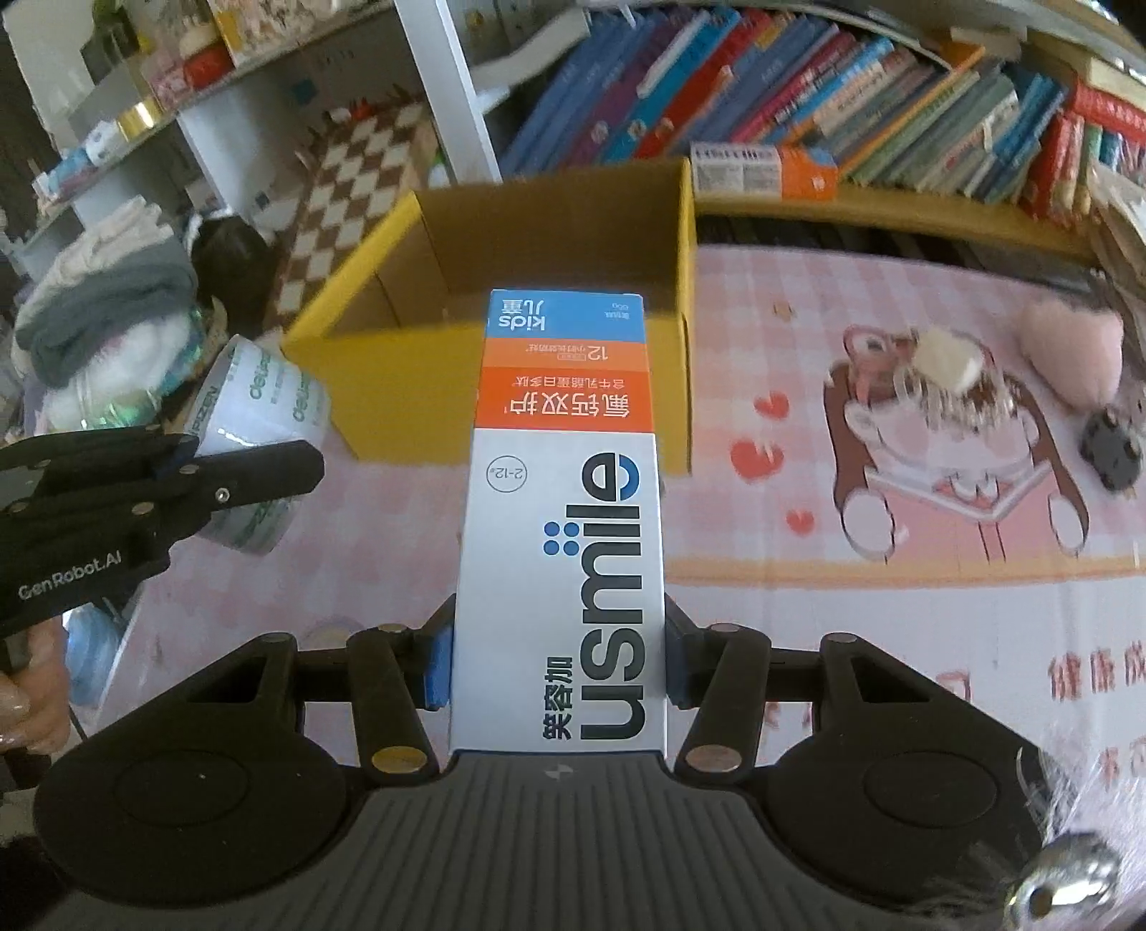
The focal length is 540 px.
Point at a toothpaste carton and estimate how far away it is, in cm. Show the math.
Pixel: (565, 501)
Edges: (465, 521), (660, 521)
Size in pixels = 660 - 465 = 195 px
Physical size ~ 4.7 cm
Distance = focal length * physical size / size in pixels = 540 * 4.7 / 195 = 13.0 cm
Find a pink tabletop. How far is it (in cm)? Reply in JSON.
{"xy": [894, 631], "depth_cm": 23.1}
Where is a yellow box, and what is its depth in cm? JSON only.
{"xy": [400, 400], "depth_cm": 31.2}
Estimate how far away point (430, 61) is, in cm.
36.3
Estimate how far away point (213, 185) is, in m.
0.564
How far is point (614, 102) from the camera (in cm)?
44.7
